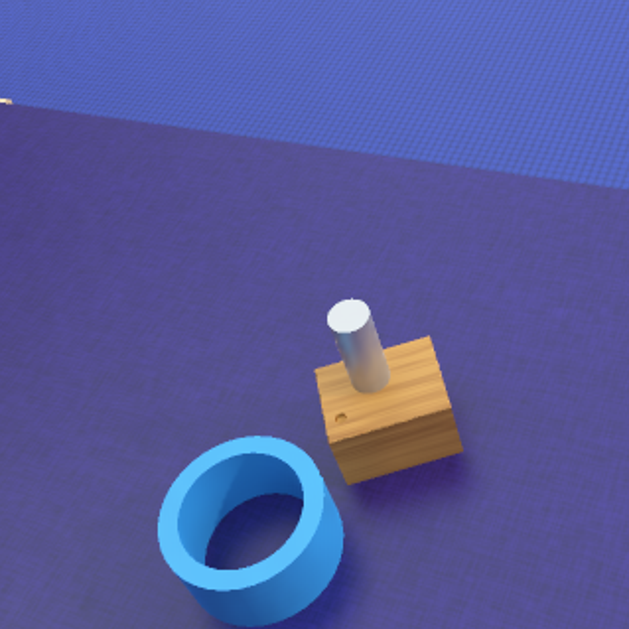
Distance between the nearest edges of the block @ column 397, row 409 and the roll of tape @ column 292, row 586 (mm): 14
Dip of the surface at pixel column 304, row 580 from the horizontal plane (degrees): 90
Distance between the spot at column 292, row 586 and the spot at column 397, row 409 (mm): 119
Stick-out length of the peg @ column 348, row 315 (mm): 60
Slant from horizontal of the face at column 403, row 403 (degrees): 0
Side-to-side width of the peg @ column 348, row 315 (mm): 25
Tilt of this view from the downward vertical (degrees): 43
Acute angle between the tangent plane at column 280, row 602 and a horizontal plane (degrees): 90
